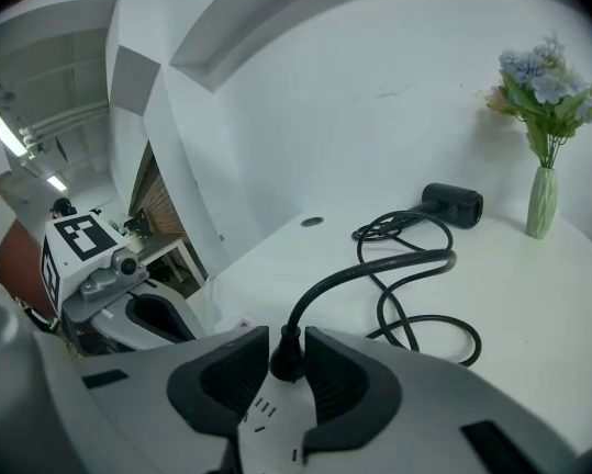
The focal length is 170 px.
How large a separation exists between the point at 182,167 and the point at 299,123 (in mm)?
479

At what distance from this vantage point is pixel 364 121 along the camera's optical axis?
364 millimetres

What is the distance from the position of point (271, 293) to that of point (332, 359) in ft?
0.60

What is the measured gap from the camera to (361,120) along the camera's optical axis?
1.197ft

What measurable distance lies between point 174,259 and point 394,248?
2.81m

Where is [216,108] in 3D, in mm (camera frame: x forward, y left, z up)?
(562, 325, 545)

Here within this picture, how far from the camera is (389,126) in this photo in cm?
33.9

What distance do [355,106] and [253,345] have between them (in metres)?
0.51

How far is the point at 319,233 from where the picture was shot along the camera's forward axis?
0.41 meters

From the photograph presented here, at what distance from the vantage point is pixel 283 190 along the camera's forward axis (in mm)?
605

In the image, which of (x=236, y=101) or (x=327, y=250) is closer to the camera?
(x=327, y=250)

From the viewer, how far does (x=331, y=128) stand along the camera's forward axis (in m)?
0.42

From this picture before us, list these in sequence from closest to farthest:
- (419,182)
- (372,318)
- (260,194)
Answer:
(372,318)
(419,182)
(260,194)

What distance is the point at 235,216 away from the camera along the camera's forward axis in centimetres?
68.5

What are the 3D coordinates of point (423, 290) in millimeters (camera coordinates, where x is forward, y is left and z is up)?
(166, -153, -62)

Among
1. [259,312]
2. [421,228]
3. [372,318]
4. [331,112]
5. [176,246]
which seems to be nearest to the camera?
[372,318]

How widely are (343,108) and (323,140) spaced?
0.11 m

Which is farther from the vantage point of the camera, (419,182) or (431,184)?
(419,182)

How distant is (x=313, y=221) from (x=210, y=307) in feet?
1.17

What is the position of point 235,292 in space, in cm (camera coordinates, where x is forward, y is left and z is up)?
(26.8, 10.4, -9.6)

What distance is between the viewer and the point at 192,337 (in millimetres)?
117

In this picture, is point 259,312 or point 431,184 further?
point 431,184

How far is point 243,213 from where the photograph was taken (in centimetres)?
71.3
